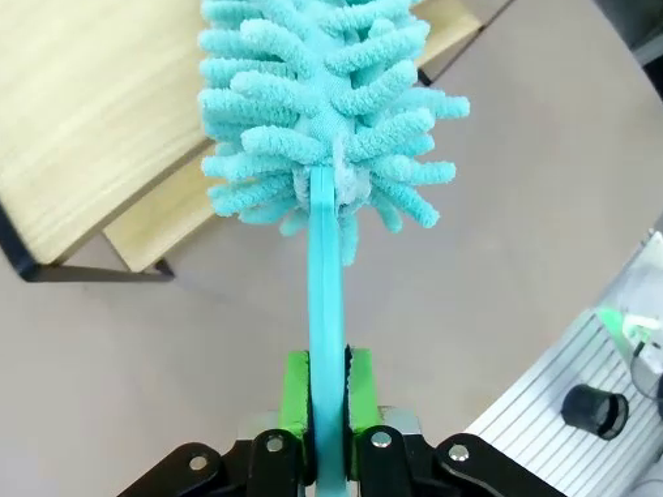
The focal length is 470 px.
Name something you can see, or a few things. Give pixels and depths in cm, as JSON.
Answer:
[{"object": "top board", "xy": [63, 93], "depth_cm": 18.1}, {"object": "duster", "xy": [316, 81], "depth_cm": 13.1}]

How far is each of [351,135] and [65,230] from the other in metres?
0.129

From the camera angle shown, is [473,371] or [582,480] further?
[582,480]

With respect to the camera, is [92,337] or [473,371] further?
[473,371]

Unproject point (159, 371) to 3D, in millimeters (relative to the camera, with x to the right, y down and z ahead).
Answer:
(-195, 140, 503)

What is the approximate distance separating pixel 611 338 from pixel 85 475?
88.1 centimetres

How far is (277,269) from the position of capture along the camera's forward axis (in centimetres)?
53.5

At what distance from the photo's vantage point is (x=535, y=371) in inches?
29.02

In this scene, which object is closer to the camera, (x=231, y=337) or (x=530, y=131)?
(x=231, y=337)

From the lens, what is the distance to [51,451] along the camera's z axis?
18.51 inches

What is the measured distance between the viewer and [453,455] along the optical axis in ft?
0.313

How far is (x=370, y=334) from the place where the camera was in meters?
0.549

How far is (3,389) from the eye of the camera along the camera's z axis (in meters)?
0.464

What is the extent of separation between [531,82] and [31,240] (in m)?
0.652

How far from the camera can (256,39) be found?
0.122 meters

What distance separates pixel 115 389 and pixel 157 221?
25.3cm

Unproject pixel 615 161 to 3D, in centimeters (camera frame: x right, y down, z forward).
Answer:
(44.0, -13.6, 63.4)

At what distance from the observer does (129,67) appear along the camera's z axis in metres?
0.189
